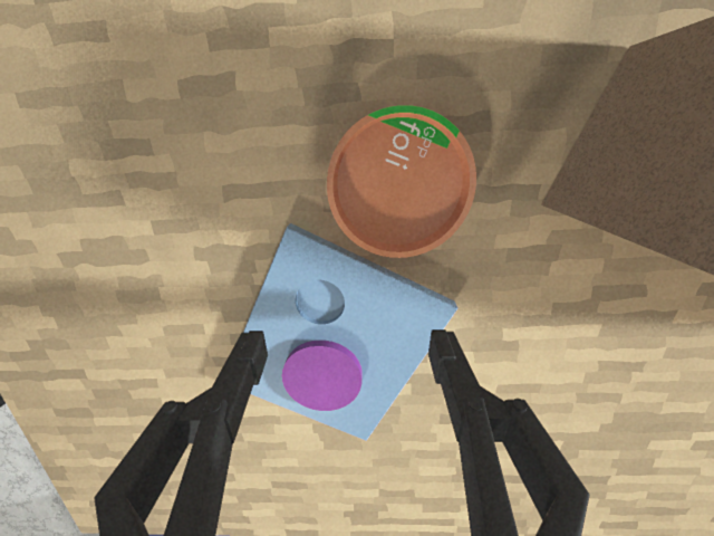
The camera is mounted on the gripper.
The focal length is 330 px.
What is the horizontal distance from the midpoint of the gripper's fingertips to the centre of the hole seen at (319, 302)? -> ~2 cm.
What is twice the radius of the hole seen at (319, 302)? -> ~3 cm.
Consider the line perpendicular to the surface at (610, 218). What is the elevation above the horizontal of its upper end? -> ~0 degrees.
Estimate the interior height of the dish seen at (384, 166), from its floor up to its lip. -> ~1 cm.
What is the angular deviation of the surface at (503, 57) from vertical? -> ~90 degrees.
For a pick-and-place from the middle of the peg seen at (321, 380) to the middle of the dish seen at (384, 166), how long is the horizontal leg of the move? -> ~12 cm.
